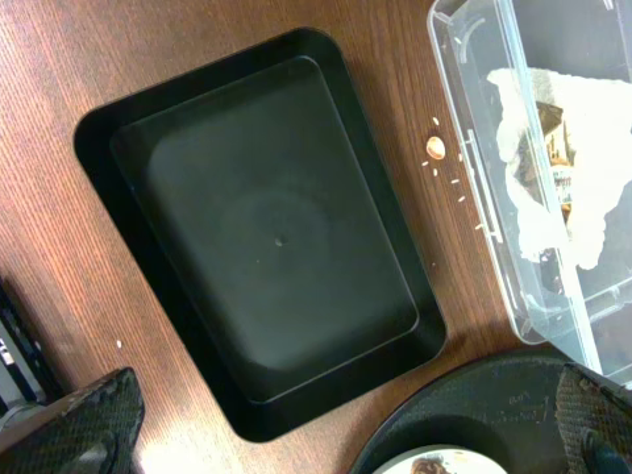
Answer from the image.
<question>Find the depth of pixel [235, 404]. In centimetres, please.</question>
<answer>35.8 centimetres.</answer>
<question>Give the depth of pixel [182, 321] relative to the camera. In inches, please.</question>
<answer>13.5 inches.</answer>
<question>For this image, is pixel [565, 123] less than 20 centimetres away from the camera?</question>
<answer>No.</answer>
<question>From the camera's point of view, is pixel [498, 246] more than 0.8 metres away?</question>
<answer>No.</answer>
